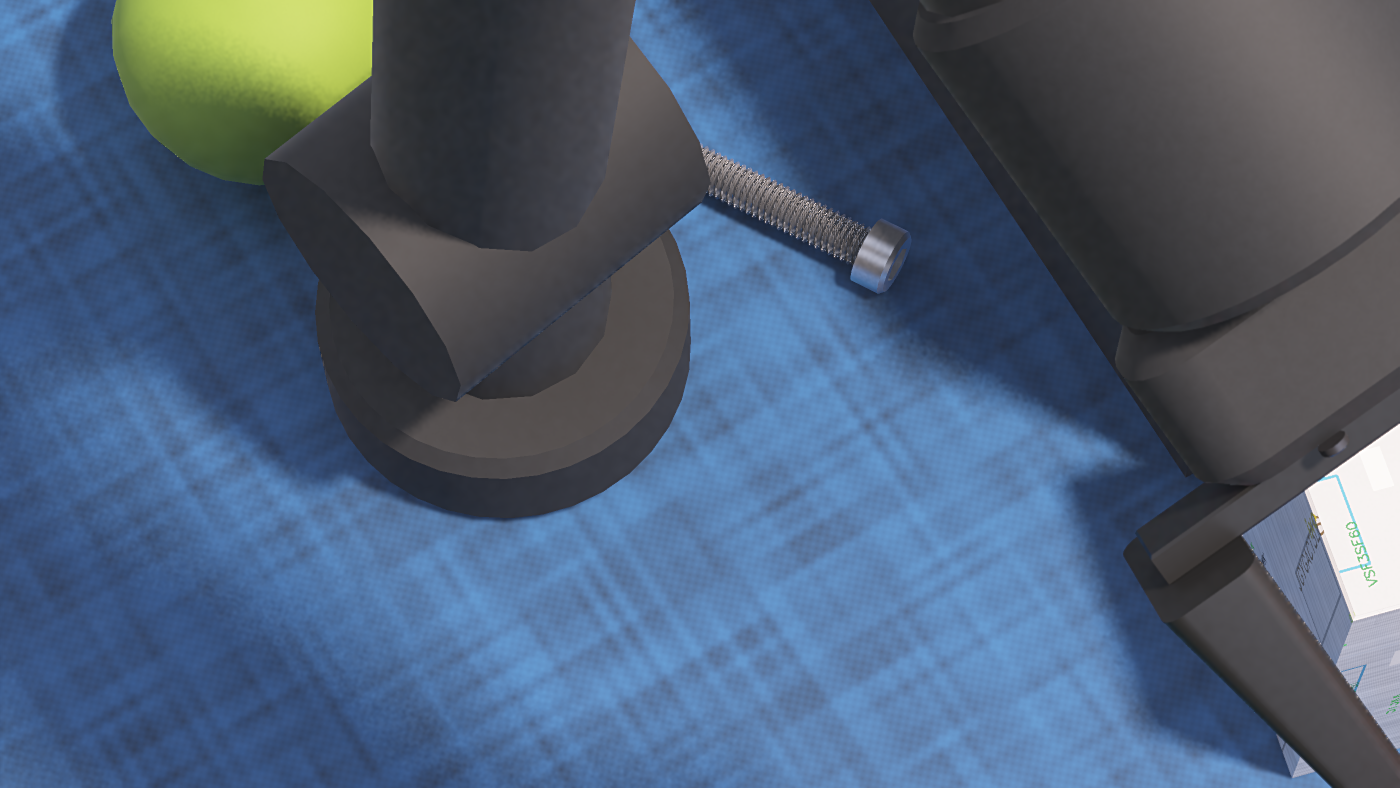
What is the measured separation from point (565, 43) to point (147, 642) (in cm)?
28.0

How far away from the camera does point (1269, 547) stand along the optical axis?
100.9 centimetres

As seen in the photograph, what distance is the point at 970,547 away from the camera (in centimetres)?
107.8

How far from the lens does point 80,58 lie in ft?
3.737

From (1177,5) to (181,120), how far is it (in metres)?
0.528

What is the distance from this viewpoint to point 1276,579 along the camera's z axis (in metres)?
1.010

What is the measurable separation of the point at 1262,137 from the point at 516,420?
0.482 meters

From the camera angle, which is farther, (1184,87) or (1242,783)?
(1242,783)

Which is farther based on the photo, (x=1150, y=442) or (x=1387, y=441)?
(x=1150, y=442)

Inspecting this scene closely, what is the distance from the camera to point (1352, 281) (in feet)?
2.037

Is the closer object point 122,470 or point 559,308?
point 559,308

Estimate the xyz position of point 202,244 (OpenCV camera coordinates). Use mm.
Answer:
(-135, -41, 1116)

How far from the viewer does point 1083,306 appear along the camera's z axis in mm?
1096

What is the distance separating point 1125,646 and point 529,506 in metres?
0.159

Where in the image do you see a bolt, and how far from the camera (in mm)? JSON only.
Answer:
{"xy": [812, 222], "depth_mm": 1102}

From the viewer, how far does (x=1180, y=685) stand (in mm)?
1062

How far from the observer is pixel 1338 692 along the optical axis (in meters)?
0.639

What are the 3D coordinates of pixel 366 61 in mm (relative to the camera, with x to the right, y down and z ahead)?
(-87, -87, 1073)
